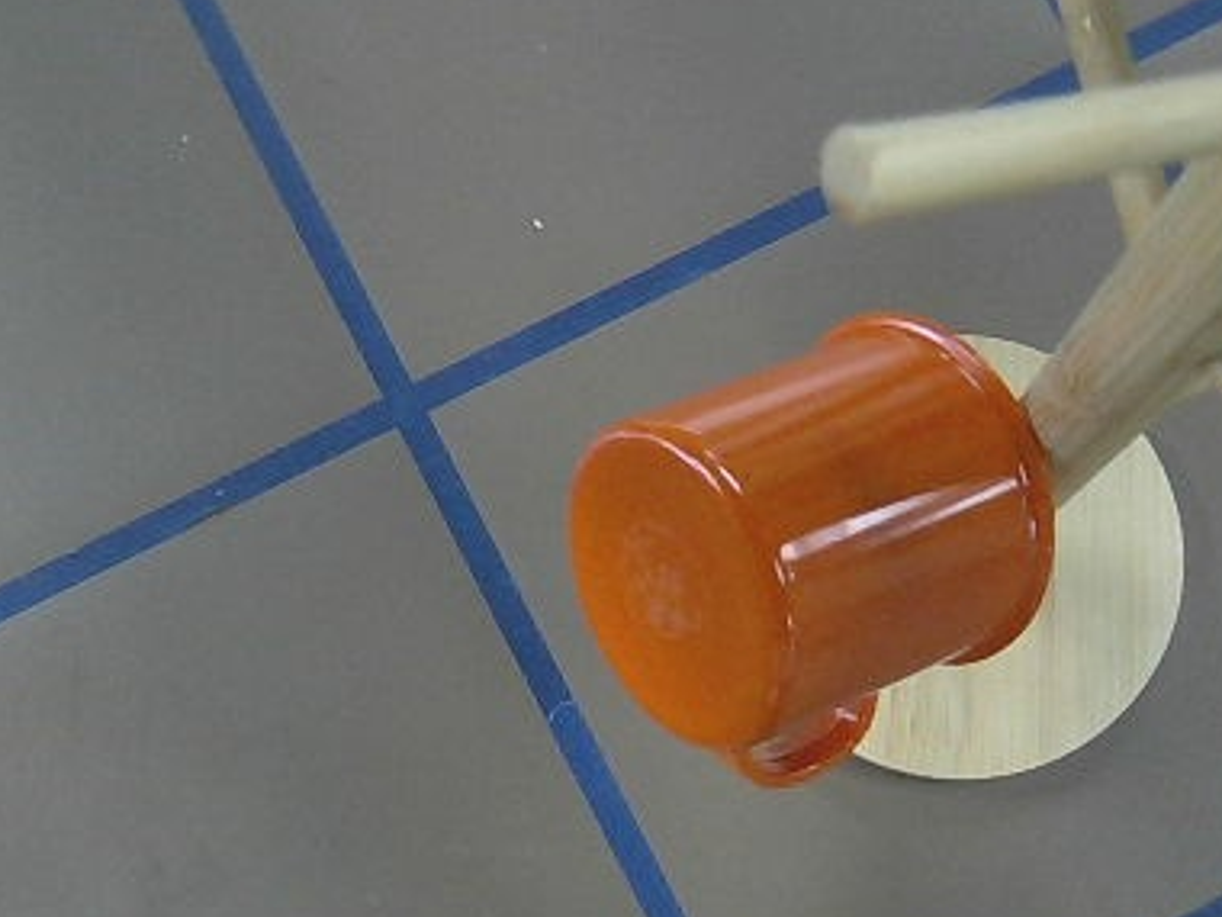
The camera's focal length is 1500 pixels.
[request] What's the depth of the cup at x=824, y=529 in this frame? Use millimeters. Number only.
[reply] 266
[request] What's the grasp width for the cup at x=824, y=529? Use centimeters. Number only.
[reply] 6.4
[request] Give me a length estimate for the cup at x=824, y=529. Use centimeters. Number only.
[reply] 9.5
